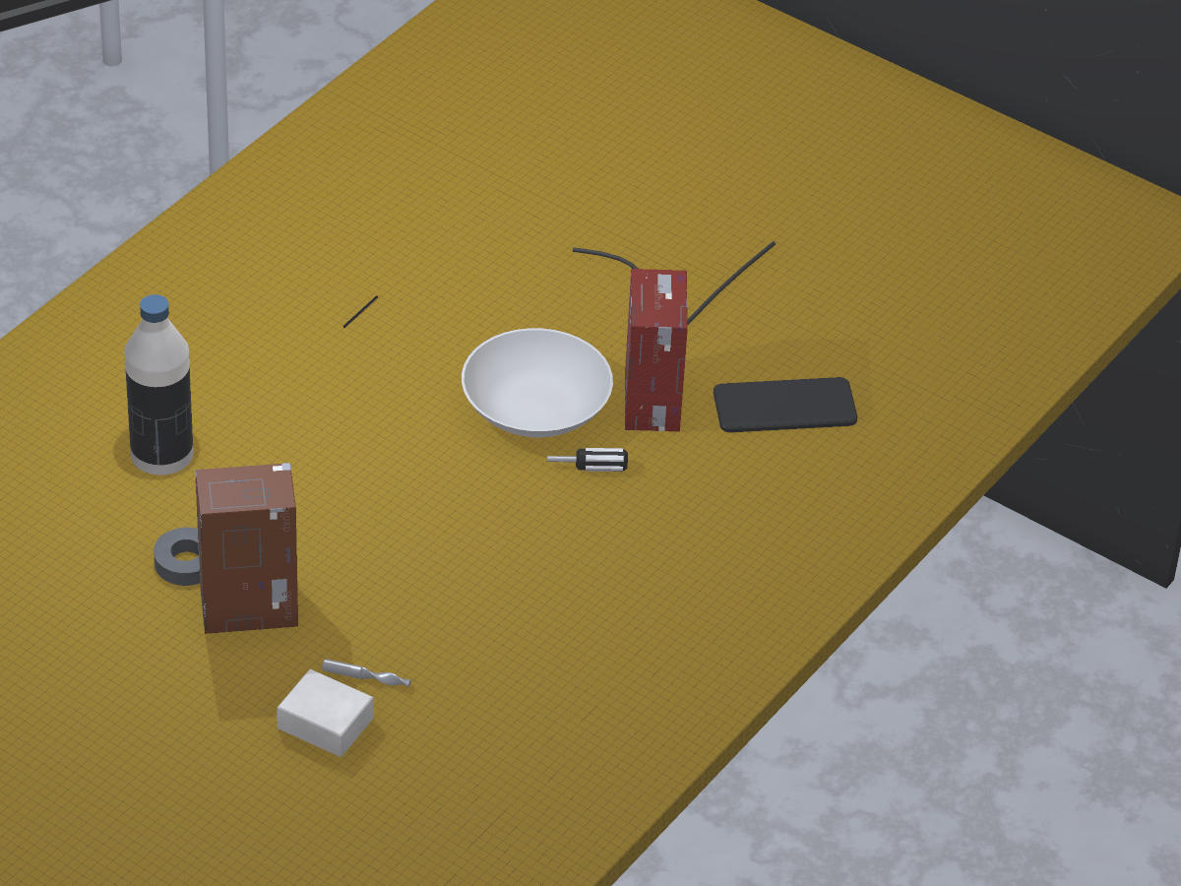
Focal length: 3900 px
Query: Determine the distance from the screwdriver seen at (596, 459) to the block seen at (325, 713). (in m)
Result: 0.48
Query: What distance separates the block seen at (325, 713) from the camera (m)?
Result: 3.93
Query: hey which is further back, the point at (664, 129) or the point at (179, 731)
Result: point at (664, 129)
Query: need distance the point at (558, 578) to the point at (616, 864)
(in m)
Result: 0.39
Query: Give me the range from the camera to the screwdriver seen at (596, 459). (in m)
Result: 4.23
